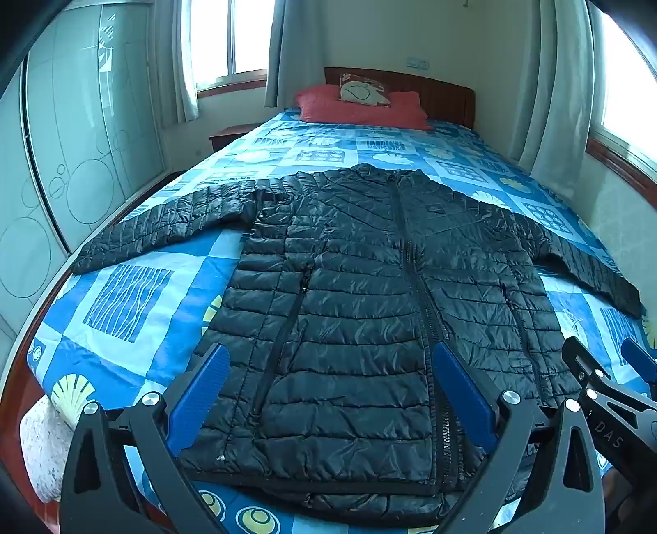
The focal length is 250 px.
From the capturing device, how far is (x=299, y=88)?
1.487 metres

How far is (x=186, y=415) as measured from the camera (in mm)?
66

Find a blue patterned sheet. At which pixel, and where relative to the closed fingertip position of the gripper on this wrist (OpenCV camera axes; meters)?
(136, 304), offset (-0.296, 0.012, 0.167)

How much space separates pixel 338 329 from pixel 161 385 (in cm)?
21.8

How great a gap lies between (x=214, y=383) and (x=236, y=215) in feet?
1.284

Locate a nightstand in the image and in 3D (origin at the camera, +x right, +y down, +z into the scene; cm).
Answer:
(230, 134), at (-73.6, -102.5, 154.0)

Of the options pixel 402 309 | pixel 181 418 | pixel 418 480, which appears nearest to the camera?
pixel 181 418

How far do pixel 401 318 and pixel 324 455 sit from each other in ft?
0.563

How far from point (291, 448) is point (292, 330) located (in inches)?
5.10

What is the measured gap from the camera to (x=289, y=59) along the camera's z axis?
129.6 cm

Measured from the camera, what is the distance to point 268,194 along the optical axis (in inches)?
18.52

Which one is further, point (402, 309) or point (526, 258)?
point (526, 258)

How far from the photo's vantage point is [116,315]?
27.8 centimetres

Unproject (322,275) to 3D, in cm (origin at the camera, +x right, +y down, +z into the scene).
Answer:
(-1.1, 0.2, 33.3)

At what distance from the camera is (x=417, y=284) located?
333 mm

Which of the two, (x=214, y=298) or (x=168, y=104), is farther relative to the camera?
(x=168, y=104)

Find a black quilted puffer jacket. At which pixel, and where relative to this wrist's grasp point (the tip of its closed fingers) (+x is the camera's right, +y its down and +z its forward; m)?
(349, 288), offset (0.024, -0.017, 0.188)

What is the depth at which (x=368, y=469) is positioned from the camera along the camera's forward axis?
15.6 cm

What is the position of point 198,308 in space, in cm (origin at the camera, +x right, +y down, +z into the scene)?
(-18.1, 4.7, 30.8)

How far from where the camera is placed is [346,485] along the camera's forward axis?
0.148 meters

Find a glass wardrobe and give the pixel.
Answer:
(74,164)
